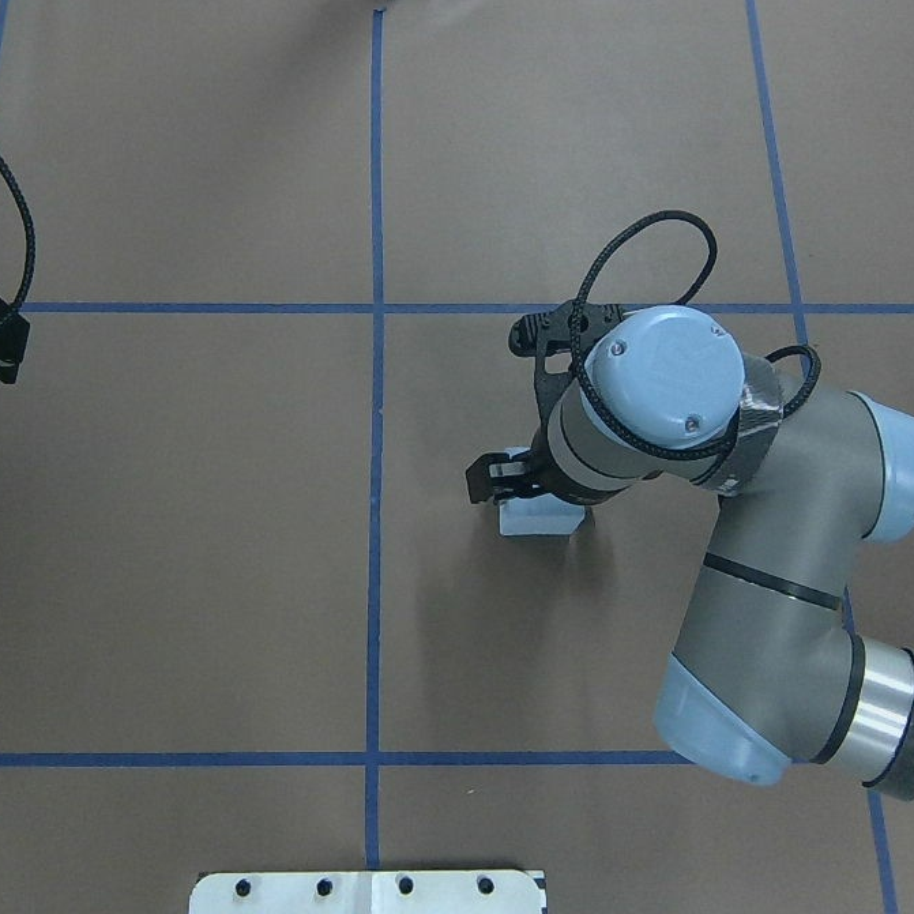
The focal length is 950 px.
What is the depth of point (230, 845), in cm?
73.2
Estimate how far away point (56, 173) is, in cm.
94.5
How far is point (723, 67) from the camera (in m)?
1.009
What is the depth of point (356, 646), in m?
0.788
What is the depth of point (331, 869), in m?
0.723
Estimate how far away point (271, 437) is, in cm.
85.4
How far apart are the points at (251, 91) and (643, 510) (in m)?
0.577
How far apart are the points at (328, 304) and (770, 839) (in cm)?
58.3
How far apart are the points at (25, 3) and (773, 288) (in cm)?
82.8
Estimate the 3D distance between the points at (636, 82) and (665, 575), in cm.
51.6
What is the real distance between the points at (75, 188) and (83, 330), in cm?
15.5
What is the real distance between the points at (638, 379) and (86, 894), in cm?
56.8
